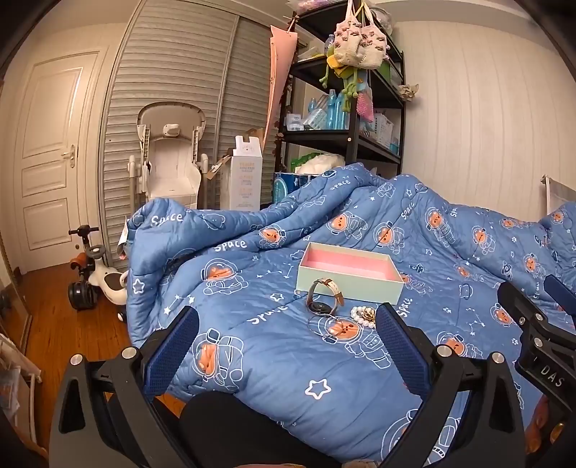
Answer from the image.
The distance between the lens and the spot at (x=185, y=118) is 118.8 cm.
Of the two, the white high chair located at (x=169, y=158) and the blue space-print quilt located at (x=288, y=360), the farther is the white high chair.
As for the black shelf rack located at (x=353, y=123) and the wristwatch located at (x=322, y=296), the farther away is the black shelf rack.
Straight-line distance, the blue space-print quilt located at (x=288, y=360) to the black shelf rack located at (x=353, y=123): 94.3 cm.
